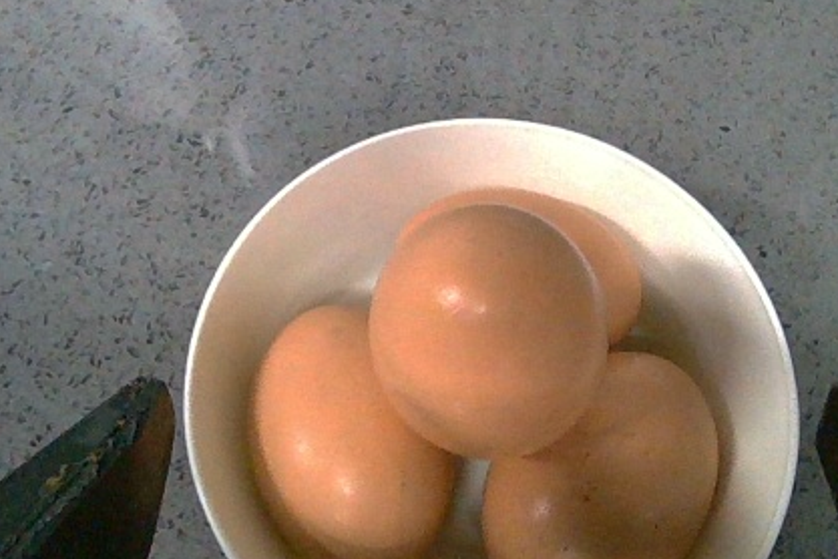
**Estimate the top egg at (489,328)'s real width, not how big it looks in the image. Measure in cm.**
Close to 4cm.

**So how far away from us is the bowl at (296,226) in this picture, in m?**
Close to 0.17m.

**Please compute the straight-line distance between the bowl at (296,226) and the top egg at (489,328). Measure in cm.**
6cm or so.

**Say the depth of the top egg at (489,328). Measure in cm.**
Somewhere near 12cm.

